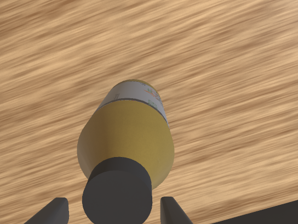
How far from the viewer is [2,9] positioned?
0.787ft

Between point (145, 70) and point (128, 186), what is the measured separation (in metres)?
0.166

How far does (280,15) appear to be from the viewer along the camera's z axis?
0.246 metres

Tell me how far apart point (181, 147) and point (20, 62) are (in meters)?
0.186

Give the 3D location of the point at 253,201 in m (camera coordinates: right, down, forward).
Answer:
(0.118, 0.101, 0.297)

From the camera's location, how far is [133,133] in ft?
0.443

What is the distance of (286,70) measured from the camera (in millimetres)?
260

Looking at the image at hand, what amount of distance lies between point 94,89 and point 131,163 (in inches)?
6.34

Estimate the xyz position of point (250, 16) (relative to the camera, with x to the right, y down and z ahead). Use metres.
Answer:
(0.094, -0.089, 0.246)

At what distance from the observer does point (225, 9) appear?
244mm

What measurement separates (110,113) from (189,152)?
0.155 metres

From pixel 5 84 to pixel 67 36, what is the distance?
82mm

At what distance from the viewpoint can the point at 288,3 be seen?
0.799 feet

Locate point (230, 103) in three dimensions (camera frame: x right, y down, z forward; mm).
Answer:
(83, -9, 267)

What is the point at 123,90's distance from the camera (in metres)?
0.200

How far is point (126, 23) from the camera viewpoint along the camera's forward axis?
0.245 meters

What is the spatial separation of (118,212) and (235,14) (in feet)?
0.694

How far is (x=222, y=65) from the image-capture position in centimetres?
25.7
